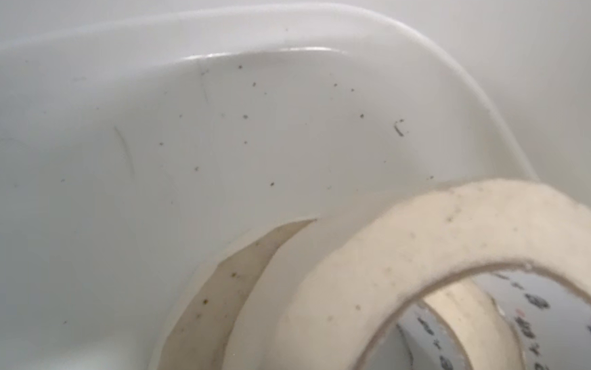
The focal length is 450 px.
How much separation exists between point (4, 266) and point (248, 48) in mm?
106

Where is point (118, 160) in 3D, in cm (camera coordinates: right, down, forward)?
(-5.9, -0.8, 14.9)

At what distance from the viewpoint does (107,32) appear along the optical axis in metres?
0.137

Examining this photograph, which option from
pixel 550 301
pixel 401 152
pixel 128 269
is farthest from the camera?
pixel 401 152

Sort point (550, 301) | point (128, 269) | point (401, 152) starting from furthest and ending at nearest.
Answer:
point (401, 152) > point (128, 269) > point (550, 301)

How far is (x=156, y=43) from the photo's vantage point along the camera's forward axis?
0.488 feet

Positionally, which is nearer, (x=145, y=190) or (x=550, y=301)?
(x=550, y=301)

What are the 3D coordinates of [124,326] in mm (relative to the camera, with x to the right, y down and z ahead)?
(-56, 43, 144)

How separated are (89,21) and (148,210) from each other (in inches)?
2.26

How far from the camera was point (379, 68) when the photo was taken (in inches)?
7.01

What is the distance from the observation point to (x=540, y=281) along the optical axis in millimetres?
100

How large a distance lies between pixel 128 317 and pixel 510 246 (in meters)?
0.114

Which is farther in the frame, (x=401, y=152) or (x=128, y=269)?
(x=401, y=152)

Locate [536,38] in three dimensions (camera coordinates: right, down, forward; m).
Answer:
(0.073, -0.042, 0.145)

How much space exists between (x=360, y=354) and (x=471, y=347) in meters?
0.062

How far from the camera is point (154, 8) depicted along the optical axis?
135 mm

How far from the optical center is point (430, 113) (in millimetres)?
183

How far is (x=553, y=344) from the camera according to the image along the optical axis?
11.2 cm

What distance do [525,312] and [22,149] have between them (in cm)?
15.0

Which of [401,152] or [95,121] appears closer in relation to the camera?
[95,121]

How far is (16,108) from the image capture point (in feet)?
0.460

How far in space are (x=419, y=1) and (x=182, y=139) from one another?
0.293ft

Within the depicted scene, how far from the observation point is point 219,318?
116 millimetres
